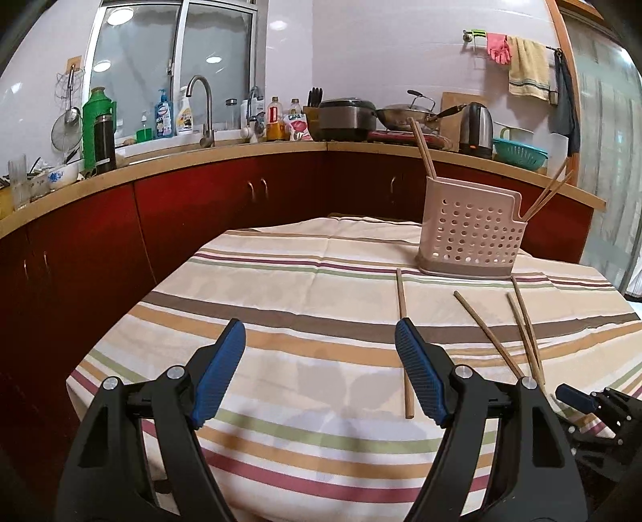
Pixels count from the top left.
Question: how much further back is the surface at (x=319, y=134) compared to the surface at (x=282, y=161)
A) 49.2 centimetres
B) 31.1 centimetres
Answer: B)

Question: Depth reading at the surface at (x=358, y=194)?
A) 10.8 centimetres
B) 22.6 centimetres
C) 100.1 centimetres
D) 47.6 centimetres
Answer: C)

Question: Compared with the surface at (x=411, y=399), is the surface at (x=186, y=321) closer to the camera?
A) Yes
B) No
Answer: B)

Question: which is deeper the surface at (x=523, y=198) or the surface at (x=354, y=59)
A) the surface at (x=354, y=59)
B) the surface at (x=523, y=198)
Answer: A)

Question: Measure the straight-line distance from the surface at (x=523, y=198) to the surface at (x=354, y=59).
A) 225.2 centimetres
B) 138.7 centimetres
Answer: B)

